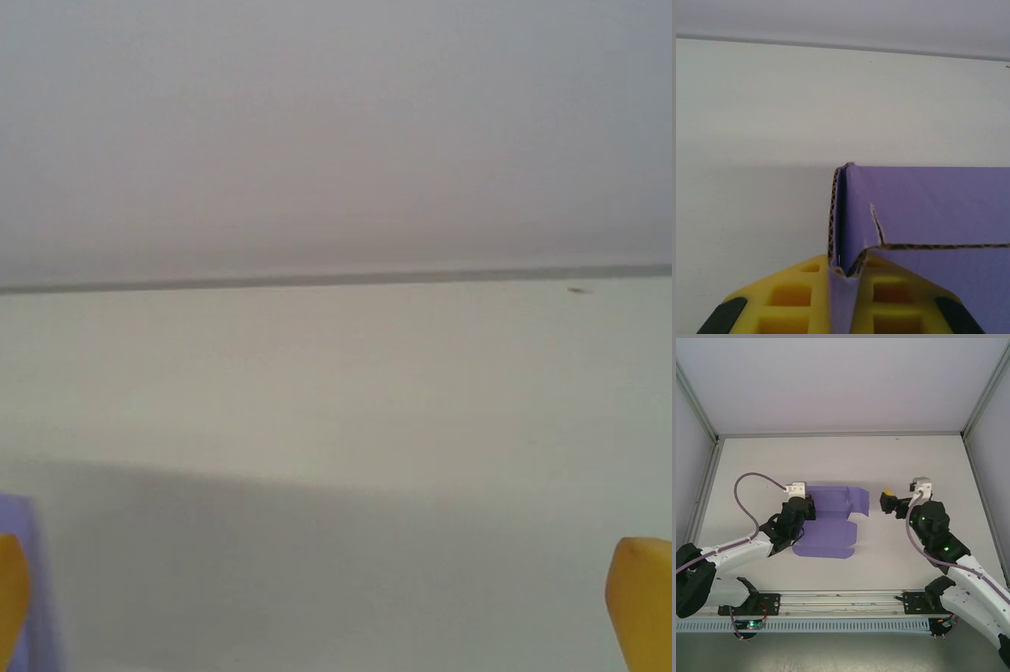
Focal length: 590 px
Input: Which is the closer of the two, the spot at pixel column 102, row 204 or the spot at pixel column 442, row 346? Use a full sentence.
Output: Weighing the spot at pixel column 102, row 204 against the spot at pixel column 442, row 346 for camera distance, the nearer is the spot at pixel column 442, row 346.
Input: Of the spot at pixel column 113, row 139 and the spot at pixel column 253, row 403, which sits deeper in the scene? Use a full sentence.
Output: When the spot at pixel column 113, row 139 and the spot at pixel column 253, row 403 are compared by camera distance, the farther is the spot at pixel column 113, row 139.
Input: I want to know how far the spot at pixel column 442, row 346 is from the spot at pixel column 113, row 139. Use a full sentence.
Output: A string stretched from the spot at pixel column 442, row 346 to the spot at pixel column 113, row 139 would measure 40.5 cm.
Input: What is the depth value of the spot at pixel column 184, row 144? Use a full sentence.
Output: The z-distance from the camera to the spot at pixel column 184, row 144 is 59.2 cm.
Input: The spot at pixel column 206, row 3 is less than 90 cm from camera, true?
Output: yes
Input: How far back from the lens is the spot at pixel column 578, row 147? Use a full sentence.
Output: Measured from the camera, the spot at pixel column 578, row 147 is 51.0 cm away.
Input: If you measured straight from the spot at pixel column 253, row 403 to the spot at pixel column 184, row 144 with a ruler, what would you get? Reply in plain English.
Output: Straight-line distance, the spot at pixel column 253, row 403 to the spot at pixel column 184, row 144: 29.0 cm.
